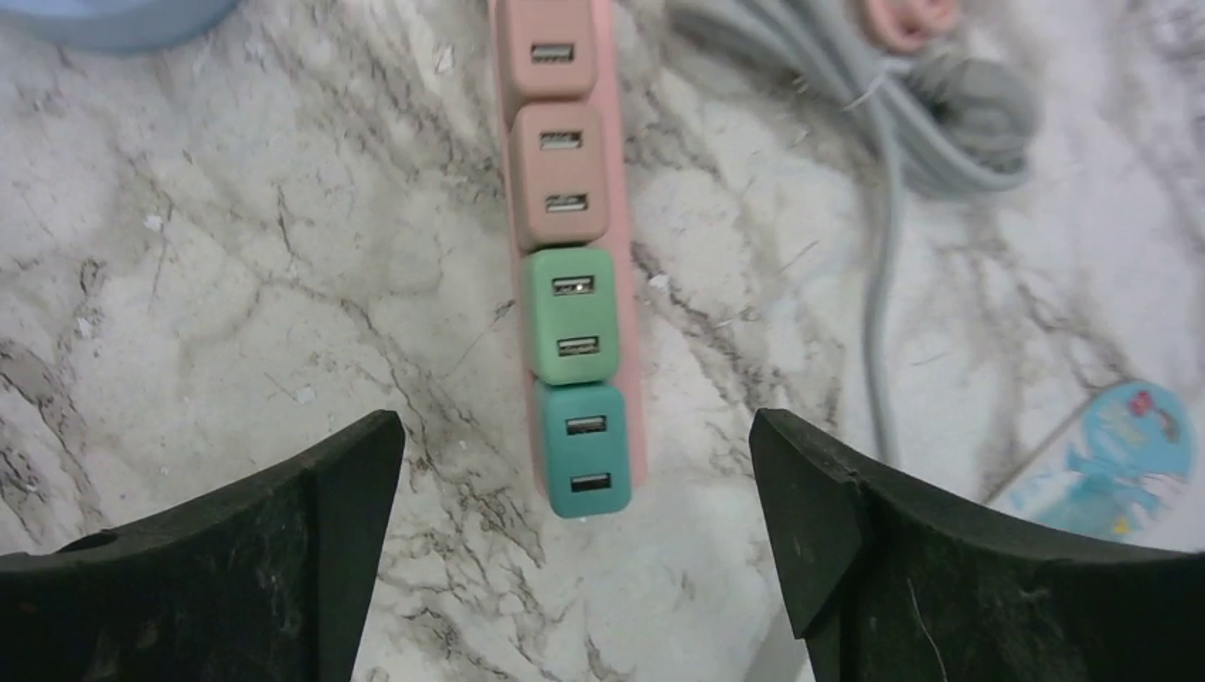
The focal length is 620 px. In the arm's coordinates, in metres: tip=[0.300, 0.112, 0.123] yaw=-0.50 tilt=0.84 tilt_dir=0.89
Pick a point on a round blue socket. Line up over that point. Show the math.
Round blue socket: pixel (118, 27)
Spot straight below the gripper: (559, 400)
Gap right in the image ≈ -0.136 m
Gap up in the image ≈ 0.120 m
Image right, in the arm's axes = (cos(yaw), sin(yaw)) = (cos(-0.50), sin(-0.50)) = (0.878, -0.479)
Image up, in the arm's axes = (-sin(yaw), cos(yaw)) = (0.479, 0.878)
Move = gap right * image right + gap up * image up = -0.136 * (0.878, -0.479) + 0.120 * (0.479, 0.878) = (-0.062, 0.171) m
Goal = tip + move = (0.300, 0.112) + (-0.062, 0.171) = (0.238, 0.283) m
Length of the move = sqrt((-0.062)^2 + 0.171^2) = 0.182 m
Lined up before moving (within 0.02 m)? 0.182 >= 0.02, so no
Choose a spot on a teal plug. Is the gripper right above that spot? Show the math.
Teal plug: pixel (583, 422)
Spot straight below the gripper: (559, 400)
Gap right in the image ≈ 0.007 m
Gap up in the image ≈ -0.007 m
Image right, in the arm's axes = (cos(yaw), sin(yaw)) = (cos(-0.50), sin(-0.50)) = (0.878, -0.479)
Image up, in the arm's axes = (-sin(yaw), cos(yaw)) = (0.479, 0.878)
Move = gap right * image right + gap up * image up = 0.007 * (0.878, -0.479) + (-0.007) * (0.479, 0.878) = (0.003, -0.009) m
Goal = tip + move = (0.300, 0.112) + (0.003, -0.009) = (0.303, 0.103) m
Length of the move = sqrt(0.003^2 + (-0.009)^2) = 0.009 m
Lined up (within 0.02 m)? 0.009 < 0.02, so yes
